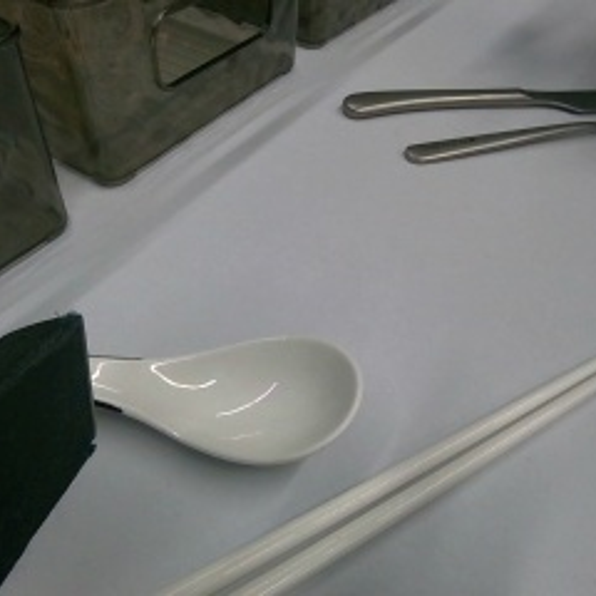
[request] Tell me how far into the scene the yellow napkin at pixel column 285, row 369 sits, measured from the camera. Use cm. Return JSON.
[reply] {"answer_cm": null}
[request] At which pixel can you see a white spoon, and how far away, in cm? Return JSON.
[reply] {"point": [244, 398], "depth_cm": 17.3}
